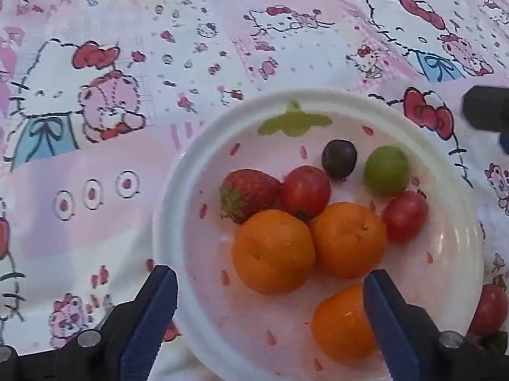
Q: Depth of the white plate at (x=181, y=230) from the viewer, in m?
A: Estimated at 0.171m.
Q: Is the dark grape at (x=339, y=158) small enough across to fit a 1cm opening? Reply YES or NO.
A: NO
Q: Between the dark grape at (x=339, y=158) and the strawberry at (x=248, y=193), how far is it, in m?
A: It's about 0.068m.
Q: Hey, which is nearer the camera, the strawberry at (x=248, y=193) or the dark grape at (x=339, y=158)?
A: Closer: the strawberry
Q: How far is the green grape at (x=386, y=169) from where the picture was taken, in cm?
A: It's 19.7cm away.
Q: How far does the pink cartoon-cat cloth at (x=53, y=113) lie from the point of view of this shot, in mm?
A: 183mm or so.
